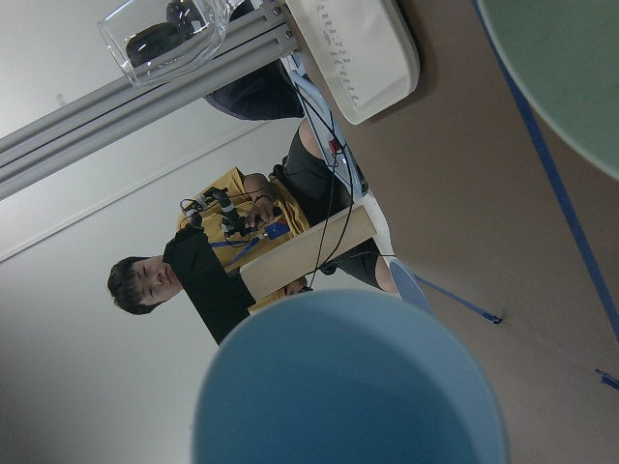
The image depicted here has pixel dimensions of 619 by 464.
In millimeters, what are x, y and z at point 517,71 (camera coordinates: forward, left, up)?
(150, -70, 55)

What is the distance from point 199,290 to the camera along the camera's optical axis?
1226mm

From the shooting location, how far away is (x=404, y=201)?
52.8 cm

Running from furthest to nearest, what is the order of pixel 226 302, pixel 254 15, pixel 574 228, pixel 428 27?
pixel 226 302 > pixel 254 15 > pixel 428 27 > pixel 574 228

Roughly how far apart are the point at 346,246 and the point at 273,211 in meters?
0.330

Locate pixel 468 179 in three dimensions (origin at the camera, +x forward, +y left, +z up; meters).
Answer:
(0.352, -0.124, 0.043)

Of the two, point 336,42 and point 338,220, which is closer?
point 336,42

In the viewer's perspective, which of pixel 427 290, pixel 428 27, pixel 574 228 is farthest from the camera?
pixel 427 290

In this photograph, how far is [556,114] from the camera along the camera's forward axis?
145 mm

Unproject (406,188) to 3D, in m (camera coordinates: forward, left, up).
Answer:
(0.494, -0.106, 0.051)

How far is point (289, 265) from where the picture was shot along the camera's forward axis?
4.115 ft

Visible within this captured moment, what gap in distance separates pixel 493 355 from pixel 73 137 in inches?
22.42

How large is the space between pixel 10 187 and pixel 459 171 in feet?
1.734

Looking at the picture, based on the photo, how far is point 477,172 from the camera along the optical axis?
1.091 ft

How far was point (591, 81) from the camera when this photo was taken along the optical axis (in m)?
0.142

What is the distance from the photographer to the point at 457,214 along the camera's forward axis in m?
0.404

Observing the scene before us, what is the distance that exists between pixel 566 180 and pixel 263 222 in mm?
1273

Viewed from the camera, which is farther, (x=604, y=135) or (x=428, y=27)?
(x=428, y=27)

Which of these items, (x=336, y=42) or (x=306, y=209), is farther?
(x=306, y=209)

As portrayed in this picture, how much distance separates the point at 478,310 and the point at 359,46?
0.299m

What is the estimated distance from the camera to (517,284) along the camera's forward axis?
14.41 inches

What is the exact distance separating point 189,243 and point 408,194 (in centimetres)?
83.5

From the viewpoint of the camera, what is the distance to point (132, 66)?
0.384m
